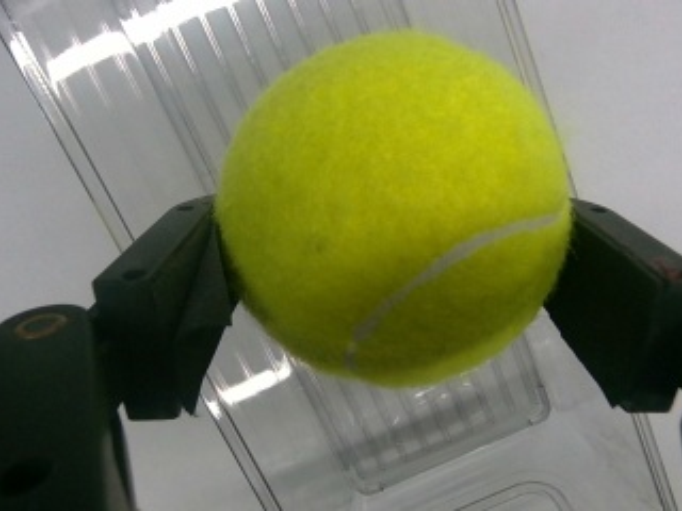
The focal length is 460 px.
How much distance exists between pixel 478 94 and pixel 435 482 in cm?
18.8

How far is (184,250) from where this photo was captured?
8.3 centimetres

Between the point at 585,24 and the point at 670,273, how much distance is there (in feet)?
0.444

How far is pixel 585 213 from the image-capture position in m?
0.092

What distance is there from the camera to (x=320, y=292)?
0.209 feet

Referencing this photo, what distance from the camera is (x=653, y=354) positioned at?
7.3 cm

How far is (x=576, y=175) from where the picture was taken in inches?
6.97

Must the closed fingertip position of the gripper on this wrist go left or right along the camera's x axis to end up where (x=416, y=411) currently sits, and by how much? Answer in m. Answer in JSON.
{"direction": "right", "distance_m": 0.021}

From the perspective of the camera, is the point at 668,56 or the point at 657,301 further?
the point at 668,56

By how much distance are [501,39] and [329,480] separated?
0.191 meters

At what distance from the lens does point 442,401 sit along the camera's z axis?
19.4 centimetres

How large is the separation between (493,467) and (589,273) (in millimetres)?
148

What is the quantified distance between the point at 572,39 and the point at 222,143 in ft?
0.444

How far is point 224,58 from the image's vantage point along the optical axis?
0.166 metres

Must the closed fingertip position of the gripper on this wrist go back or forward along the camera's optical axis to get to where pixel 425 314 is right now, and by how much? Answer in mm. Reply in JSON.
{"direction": "back", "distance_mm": 44}

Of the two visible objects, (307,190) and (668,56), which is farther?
(668,56)

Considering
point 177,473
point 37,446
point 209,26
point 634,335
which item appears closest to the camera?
point 37,446

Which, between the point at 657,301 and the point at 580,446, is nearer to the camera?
the point at 657,301

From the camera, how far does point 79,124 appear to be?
6.71 inches

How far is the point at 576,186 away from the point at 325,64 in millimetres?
146

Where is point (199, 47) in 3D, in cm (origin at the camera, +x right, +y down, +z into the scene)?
(-5.0, -7.3, 16.5)

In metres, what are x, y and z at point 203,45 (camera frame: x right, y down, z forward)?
(-0.048, -0.074, 0.165)

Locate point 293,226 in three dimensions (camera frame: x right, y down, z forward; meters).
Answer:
(-0.006, -0.004, 0.063)

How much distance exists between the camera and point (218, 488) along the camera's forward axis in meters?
0.200

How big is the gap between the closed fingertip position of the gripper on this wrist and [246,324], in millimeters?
97

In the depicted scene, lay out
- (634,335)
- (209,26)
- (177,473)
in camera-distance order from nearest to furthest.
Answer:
(634,335)
(209,26)
(177,473)

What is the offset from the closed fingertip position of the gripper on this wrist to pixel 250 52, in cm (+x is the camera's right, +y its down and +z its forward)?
(-4.3, -6.8, 5.9)
